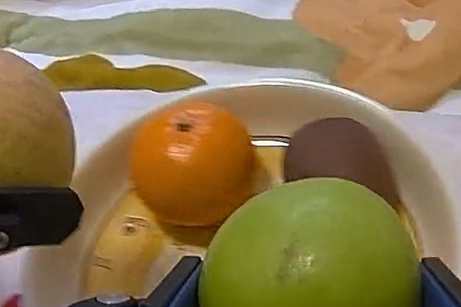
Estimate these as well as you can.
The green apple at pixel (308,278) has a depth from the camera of 11.4 centimeters.
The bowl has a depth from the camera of 29.8 centimeters.
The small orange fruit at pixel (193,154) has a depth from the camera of 27.8 centimeters.
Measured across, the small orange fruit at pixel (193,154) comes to 6.1 centimeters.
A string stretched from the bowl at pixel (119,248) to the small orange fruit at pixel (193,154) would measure 6.8 centimeters.
